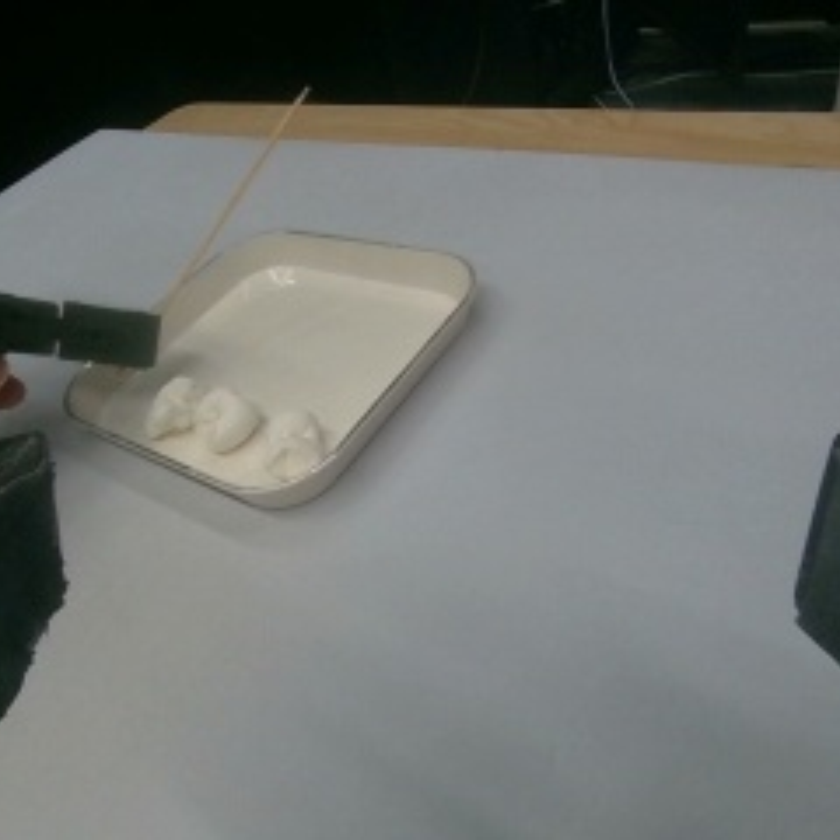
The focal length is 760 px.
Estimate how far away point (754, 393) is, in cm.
25.9
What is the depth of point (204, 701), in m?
0.23
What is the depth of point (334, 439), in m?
0.29
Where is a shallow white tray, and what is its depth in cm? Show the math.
Location: (309, 323)
Opposite edges: (169, 463), (387, 245)
Size in pixels = √((387 − 169)² + (463 − 245)²) = 308 px
Real size ≈ 14.4 cm
Depth = focal length × real size / size in pixels = 760 × 14.4 / 308 = 35.5 cm
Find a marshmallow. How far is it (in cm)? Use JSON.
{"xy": [295, 435], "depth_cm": 28.8}
